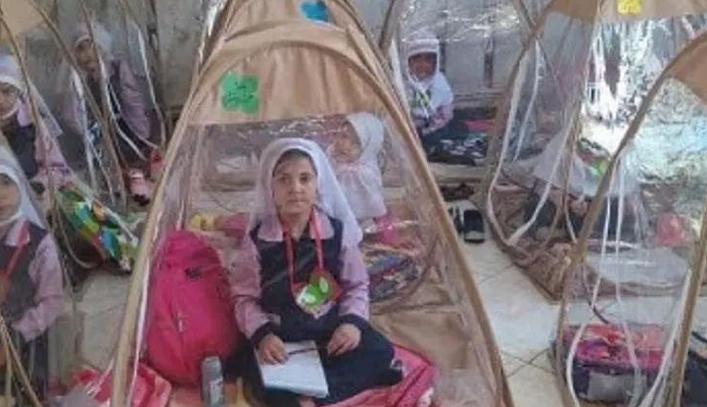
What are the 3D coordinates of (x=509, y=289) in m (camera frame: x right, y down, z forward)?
(0.44, 0.24, 2.71)

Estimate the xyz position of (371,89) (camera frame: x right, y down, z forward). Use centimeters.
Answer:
(3, -22, 181)

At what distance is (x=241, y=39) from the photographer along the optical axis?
1.86m

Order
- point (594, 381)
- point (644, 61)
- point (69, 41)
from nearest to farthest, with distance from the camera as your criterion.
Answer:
point (594, 381) < point (644, 61) < point (69, 41)

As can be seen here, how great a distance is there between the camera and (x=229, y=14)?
2773 mm

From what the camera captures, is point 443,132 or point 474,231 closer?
point 474,231

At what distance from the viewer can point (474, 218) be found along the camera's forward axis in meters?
3.14

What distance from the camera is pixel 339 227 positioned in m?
2.20

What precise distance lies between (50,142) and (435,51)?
1540 mm

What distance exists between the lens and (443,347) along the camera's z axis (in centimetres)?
216

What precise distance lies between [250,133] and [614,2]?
1094mm

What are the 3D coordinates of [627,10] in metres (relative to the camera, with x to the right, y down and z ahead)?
(0.77, -0.54, 2.67)

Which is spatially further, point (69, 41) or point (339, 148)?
point (69, 41)

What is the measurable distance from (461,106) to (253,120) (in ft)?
6.87

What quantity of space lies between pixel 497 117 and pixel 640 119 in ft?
4.00

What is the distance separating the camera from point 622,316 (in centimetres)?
210

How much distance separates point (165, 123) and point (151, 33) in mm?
463

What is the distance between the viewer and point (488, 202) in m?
3.17

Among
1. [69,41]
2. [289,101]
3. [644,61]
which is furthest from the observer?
[69,41]

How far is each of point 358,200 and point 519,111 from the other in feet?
3.43

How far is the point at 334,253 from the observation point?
7.15ft

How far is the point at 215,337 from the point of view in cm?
211

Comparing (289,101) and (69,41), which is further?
(69,41)
